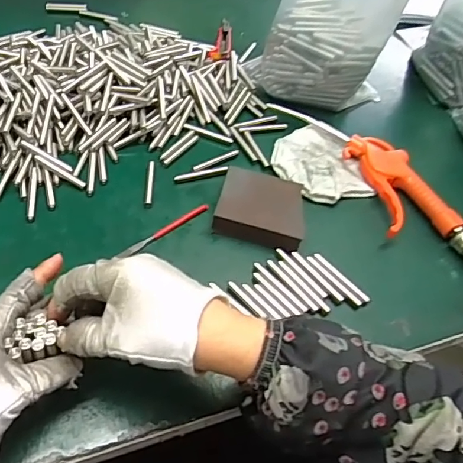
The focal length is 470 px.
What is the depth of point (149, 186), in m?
0.474
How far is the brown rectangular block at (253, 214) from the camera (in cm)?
44.5
